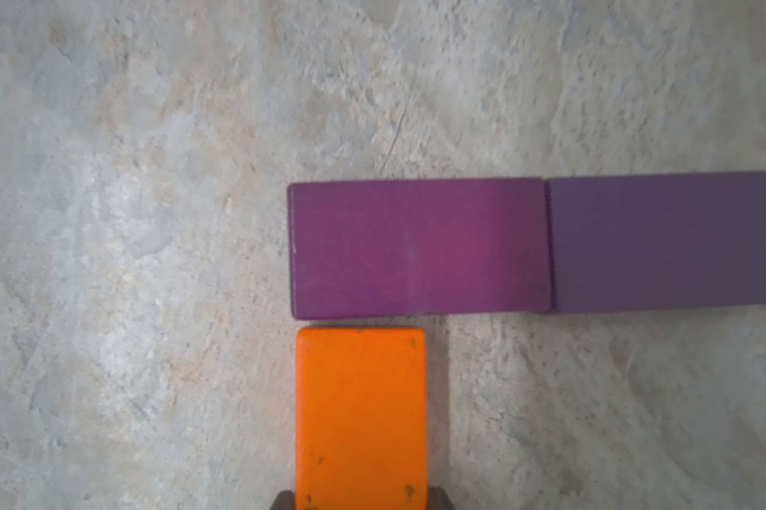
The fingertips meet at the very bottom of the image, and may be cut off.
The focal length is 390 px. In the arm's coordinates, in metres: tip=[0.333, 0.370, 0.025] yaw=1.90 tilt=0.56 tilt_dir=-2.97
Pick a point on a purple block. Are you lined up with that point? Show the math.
Purple block: at (418, 247)
Going straight down, the gripper lands at: (359, 507)
Error right in the picture ≈ 0.013 m
Error up in the picture ≈ 0.058 m
Picture right, in the arm's axes = (cos(yaw), sin(yaw)) = (cos(1.90), sin(1.90)) = (-0.323, 0.946)
Picture up, in the arm's axes = (-sin(yaw), cos(yaw)) = (-0.946, -0.323)
Move = error right × picture right + error up × picture up = 0.013 × (-0.323, 0.946) + 0.058 × (-0.946, -0.323) = (-0.059, -0.006) m
New position = tip + move = (0.333, 0.370) + (-0.059, -0.006) = (0.274, 0.364) m
Distance to move = √((-0.059)² + (-0.006)²) = 0.059 m
Lined up (within 0.02 m)? 0.059 ≥ 0.02, so no
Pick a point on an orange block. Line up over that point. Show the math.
Orange block: at (361, 427)
Going straight down, the gripper lands at: (359, 507)
Error right in the picture ≈ 0.000 m
Error up in the picture ≈ 0.020 m
Picture right, in the arm's axes = (cos(yaw), sin(yaw)) = (cos(1.90), sin(1.90)) = (-0.323, 0.946)
Picture up, in the arm's axes = (-sin(yaw), cos(yaw)) = (-0.946, -0.323)
Move = error right × picture right + error up × picture up = 0.000 × (-0.323, 0.946) + 0.020 × (-0.946, -0.323) = (-0.019, -0.006) m
New position = tip + move = (0.333, 0.370) + (-0.019, -0.006) = (0.314, 0.364) m
Distance to move = √((-0.019)² + (-0.006)²) = 0.01992 m
Already lined up (within 0.02 m)? 0.01992 < 0.02, so yes
